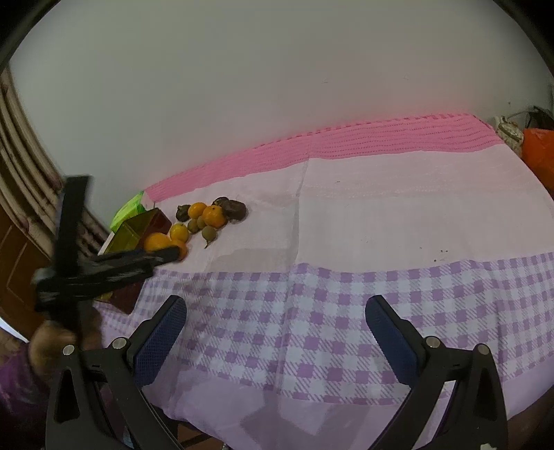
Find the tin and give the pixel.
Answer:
[138, 232]

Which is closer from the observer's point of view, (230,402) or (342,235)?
(230,402)

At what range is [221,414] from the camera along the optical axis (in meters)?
0.16

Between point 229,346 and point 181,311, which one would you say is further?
point 229,346

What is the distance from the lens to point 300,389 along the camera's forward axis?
146mm

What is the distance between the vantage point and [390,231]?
0.793 feet

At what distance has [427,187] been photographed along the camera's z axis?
260mm

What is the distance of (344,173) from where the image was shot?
1.143ft

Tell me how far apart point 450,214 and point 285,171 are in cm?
31.2

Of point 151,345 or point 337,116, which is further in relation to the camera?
point 337,116

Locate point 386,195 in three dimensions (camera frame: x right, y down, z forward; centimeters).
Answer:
(16.4, -5.8, 28.1)

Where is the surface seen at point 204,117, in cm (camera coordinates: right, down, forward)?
(-19.9, -33.2, 51.3)

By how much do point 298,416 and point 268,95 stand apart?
1.942 ft

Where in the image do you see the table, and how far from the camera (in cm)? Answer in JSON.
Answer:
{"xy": [381, 214], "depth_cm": 26.4}

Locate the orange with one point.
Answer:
[157,241]

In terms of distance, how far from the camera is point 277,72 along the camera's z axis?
1.301ft

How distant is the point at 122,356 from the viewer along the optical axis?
5.4 centimetres

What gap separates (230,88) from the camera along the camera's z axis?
44.2 cm

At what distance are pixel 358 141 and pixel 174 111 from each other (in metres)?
0.51

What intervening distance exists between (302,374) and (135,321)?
0.30m
